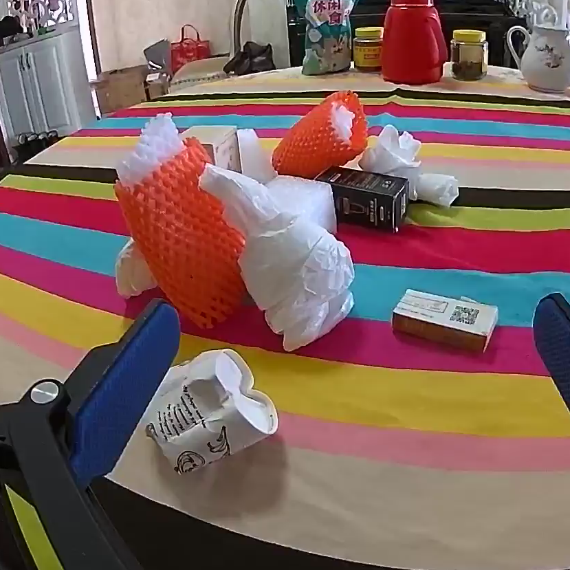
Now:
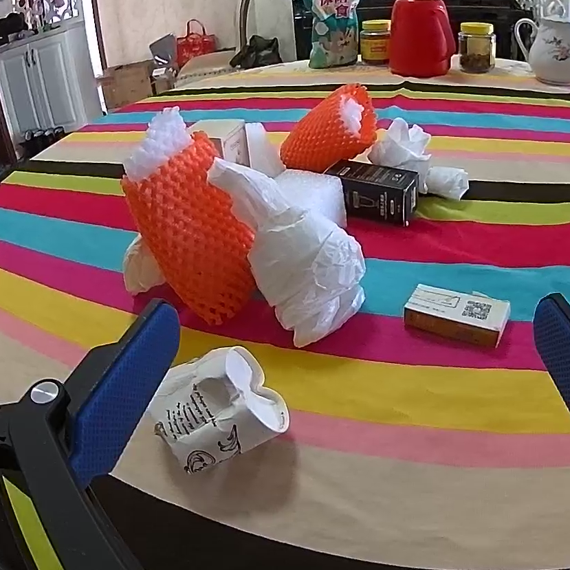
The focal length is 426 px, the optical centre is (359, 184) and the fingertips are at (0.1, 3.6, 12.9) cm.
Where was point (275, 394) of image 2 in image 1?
[265, 396]
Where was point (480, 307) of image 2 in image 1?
[468, 312]
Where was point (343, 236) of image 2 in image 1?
[332, 242]
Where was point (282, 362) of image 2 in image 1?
[272, 365]
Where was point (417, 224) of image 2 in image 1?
[407, 230]
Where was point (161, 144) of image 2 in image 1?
[155, 149]
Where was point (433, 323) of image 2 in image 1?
[421, 328]
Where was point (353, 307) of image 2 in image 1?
[342, 312]
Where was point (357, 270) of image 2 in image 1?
[346, 275]
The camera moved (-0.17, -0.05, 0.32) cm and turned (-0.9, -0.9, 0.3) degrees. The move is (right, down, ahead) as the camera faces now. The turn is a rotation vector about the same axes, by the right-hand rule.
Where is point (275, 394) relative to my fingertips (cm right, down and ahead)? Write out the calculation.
Same point in image 1: (265, 396)
Lens distortion: too large to triangulate
Estimated depth: about 20.3 cm
Right of the camera: about -4.4 cm
Down from the camera: about 11.1 cm
From the fingertips = (right, down, depth) - fingertips = (-4.4, 11.1, 20.3) - (0.1, 3.6, 12.9) = (-4.5, 7.5, 7.4) cm
Between the fingers? no
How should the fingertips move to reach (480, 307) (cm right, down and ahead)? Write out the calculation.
Same point in image 1: (468, 312)
Lens distortion: small
Corrected for the turn = (468, 312) rotated by (0.9, 0.9, -0.3) degrees = (475, 305)
Parallax in x = 475 - 480 = -5 px, too small to triangulate
Estimated depth: about 26.6 cm
Right of the camera: about 8.1 cm
Down from the camera: about 8.1 cm
From the fingertips = (right, down, depth) - fingertips = (8.1, 8.1, 26.6) - (0.1, 3.6, 12.9) = (8.0, 4.5, 13.7) cm
Between the fingers? no
